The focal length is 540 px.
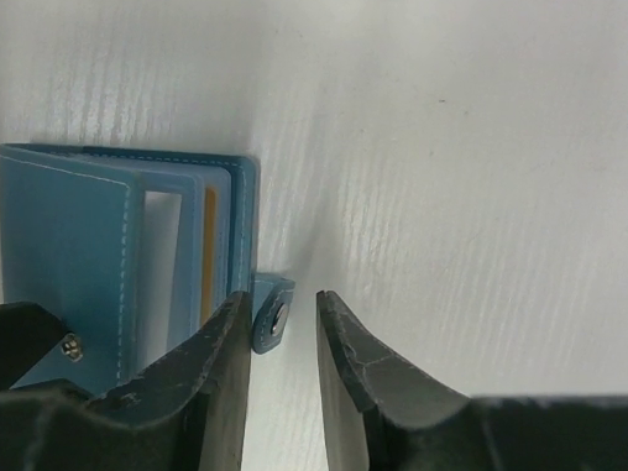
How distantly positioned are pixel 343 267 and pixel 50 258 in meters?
0.095

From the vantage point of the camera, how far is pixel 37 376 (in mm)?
147

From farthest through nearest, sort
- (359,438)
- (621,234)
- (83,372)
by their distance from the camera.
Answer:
(621,234), (83,372), (359,438)

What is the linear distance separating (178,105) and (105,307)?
0.237 feet

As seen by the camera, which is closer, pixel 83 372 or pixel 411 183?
pixel 83 372

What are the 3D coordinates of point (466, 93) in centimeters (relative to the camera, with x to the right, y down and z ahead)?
(5.1, -4.7, 18.0)

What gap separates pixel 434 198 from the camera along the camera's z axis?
0.187m

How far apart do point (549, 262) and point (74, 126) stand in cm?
17.1

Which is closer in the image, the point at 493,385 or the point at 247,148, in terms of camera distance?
the point at 247,148

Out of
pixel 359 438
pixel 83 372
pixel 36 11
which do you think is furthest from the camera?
pixel 36 11

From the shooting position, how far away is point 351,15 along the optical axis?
0.173m

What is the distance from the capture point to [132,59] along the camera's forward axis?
172mm

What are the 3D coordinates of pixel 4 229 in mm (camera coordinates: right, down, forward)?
(-93, -2, 155)

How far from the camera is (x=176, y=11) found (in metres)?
0.169

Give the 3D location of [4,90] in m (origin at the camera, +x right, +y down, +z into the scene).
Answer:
(-0.102, -0.048, 0.171)

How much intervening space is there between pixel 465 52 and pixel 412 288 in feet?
0.268

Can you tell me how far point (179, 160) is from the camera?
176 mm

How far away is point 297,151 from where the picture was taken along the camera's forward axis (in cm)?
18.1

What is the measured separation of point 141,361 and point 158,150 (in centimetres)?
7.1

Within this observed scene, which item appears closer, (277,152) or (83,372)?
(83,372)

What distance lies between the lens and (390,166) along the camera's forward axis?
0.602ft

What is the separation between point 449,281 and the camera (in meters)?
0.193

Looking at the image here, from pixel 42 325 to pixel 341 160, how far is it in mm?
105
